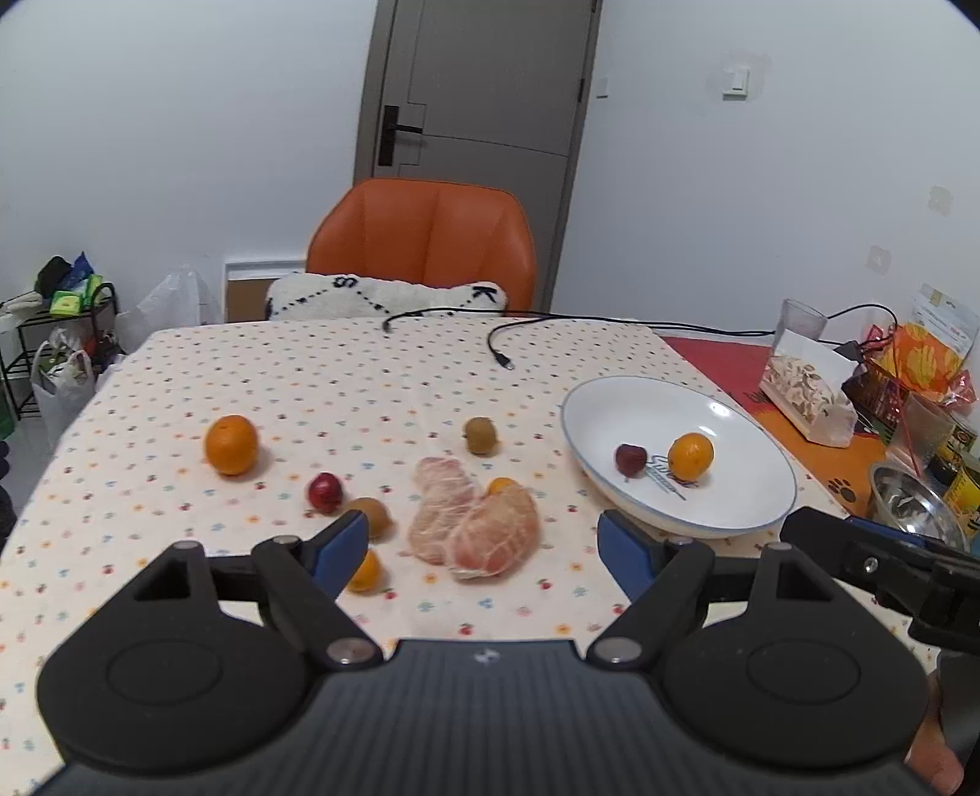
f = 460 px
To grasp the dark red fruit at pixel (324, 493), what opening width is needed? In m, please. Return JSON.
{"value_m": 0.023}
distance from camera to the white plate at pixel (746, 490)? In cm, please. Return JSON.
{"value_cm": 33.5}
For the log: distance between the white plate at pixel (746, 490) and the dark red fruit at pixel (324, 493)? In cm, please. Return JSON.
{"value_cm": 32.6}
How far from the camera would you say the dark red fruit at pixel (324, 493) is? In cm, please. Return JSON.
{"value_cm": 26.6}
